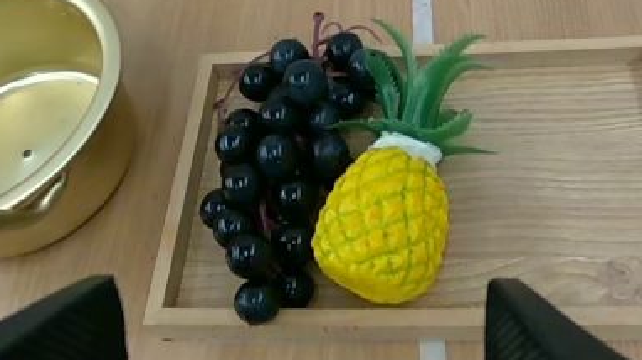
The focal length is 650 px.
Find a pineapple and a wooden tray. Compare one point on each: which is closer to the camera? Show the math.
Pineapple: at (382, 224), depth ~ 26.8 cm
Wooden tray: at (584, 207), depth ~ 32.4 cm
Depths: 26.8 < 32.4
Answer: pineapple
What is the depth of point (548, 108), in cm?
35.8
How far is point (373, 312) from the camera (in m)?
0.29
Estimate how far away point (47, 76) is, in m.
0.41
